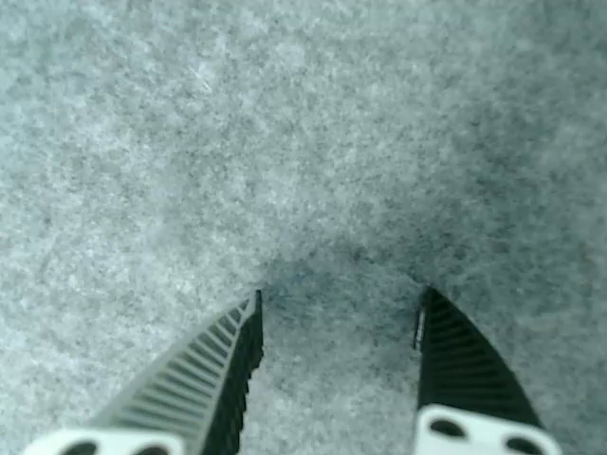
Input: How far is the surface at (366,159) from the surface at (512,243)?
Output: 1.8 in
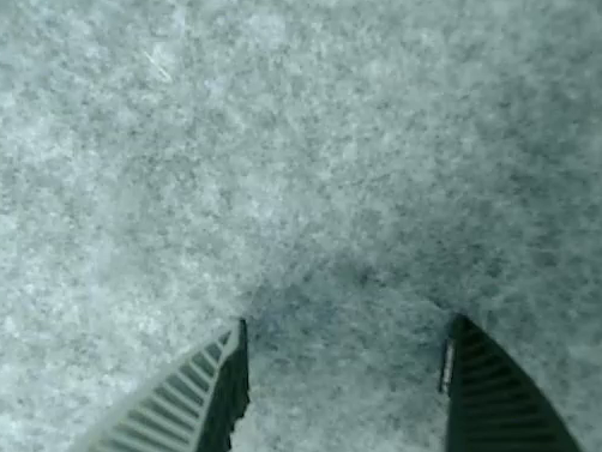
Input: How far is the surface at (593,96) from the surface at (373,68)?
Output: 1.7 in
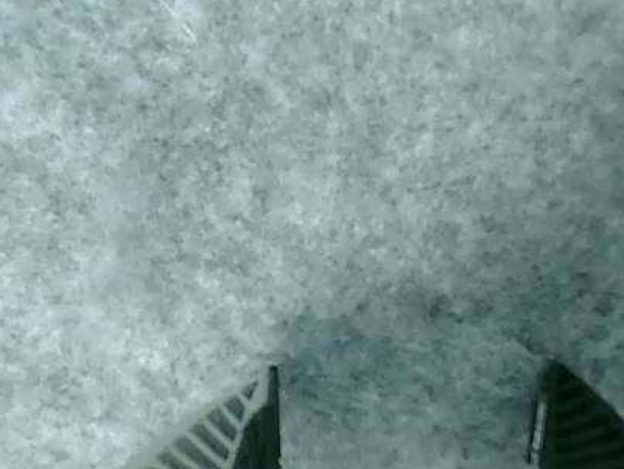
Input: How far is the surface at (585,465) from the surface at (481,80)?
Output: 2.3 in
